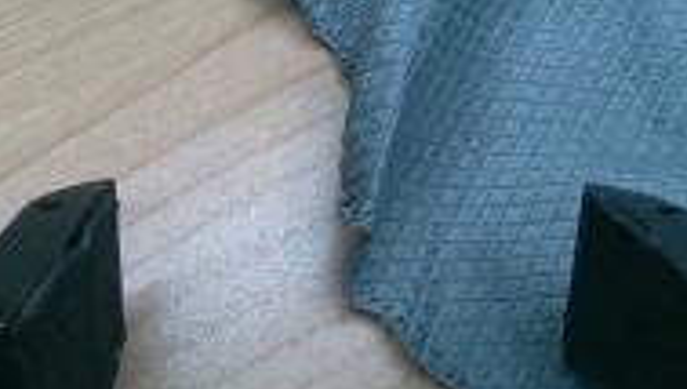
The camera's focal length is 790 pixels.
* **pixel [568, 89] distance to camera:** 12.9 centimetres.
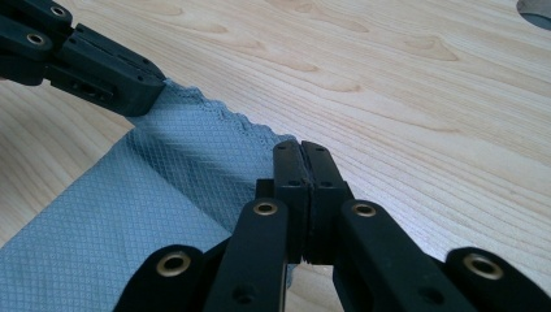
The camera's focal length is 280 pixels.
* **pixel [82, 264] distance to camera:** 12.8 centimetres.
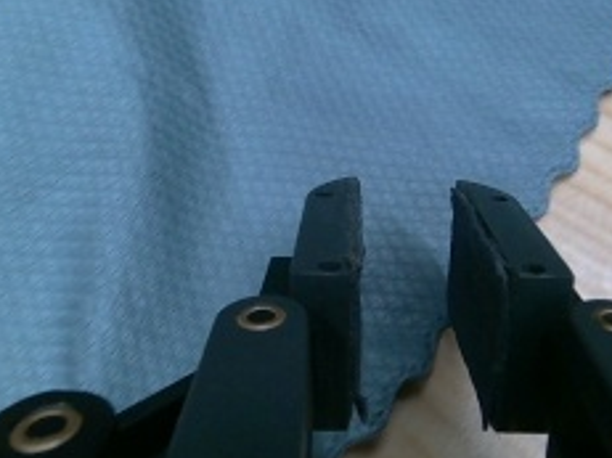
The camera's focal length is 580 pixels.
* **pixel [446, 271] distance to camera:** 10.0 centimetres.
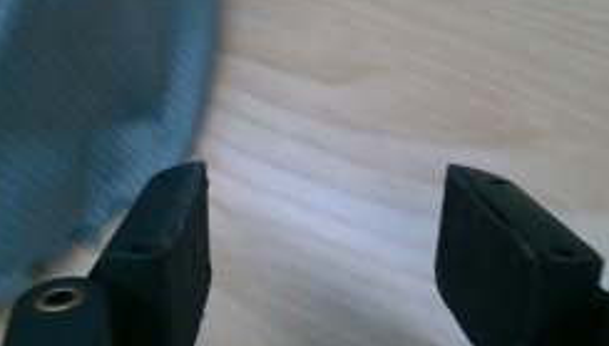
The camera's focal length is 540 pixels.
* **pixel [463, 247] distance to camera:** 9.2 centimetres.
